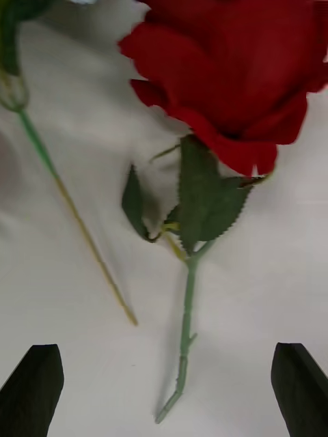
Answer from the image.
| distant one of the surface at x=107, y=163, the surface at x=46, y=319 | The surface at x=46, y=319 |
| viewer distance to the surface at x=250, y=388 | 0.202 metres |
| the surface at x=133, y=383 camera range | 0.226 metres |
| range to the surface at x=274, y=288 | 0.174 metres |
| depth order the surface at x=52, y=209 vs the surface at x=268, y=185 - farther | The surface at x=52, y=209 |
